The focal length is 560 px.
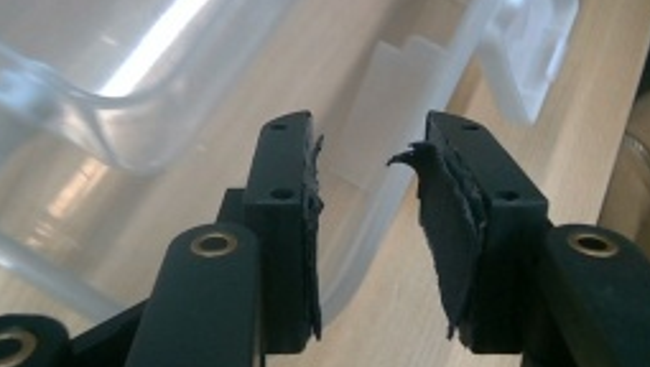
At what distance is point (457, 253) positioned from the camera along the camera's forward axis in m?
0.089

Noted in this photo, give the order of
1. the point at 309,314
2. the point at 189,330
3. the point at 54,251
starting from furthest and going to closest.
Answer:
the point at 54,251
the point at 309,314
the point at 189,330

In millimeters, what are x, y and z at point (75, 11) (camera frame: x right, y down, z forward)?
(-114, -79, 250)

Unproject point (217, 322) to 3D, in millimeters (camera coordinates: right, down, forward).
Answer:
(-12, 15, 61)

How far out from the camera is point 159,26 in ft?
0.833

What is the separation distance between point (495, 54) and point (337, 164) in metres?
0.090

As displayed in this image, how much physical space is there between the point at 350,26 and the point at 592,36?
132 mm

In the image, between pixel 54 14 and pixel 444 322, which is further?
pixel 54 14

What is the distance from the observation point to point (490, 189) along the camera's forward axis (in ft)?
0.272

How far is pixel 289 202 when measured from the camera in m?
0.080

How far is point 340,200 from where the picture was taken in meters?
0.236

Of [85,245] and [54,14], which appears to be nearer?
[85,245]

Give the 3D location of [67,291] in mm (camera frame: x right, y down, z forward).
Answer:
(-95, 40, 206)

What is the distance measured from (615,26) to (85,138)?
0.275 m

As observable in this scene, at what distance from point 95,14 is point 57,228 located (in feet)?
0.335

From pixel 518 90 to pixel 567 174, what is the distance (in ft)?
0.285

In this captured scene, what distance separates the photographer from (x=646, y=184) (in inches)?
11.63

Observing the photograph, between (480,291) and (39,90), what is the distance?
21.6 cm

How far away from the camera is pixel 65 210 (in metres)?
0.217

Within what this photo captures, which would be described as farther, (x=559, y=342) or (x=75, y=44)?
(x=75, y=44)

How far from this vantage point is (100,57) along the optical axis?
24.4cm

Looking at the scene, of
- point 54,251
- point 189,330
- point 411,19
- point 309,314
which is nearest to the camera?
point 189,330

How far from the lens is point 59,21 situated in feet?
0.812
